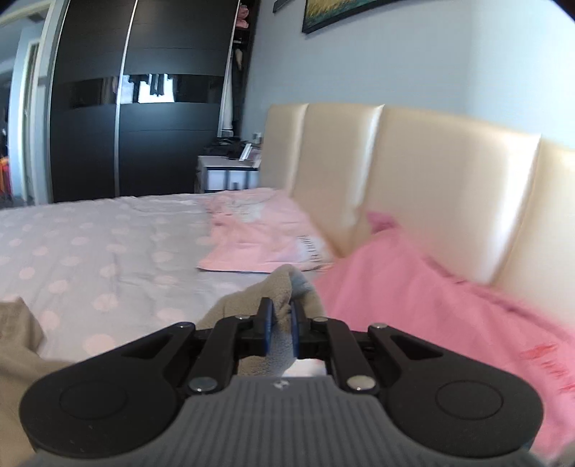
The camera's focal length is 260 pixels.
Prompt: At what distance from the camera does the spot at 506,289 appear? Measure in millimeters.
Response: 399 millimeters.

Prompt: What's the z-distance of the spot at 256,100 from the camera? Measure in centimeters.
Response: 187 centimeters.

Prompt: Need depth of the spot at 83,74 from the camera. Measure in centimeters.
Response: 140 centimeters.

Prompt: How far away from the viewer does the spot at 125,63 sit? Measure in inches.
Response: 60 inches.

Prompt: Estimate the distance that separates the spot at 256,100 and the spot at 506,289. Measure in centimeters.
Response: 199 centimeters.

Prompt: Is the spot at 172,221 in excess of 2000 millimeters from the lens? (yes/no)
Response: No.

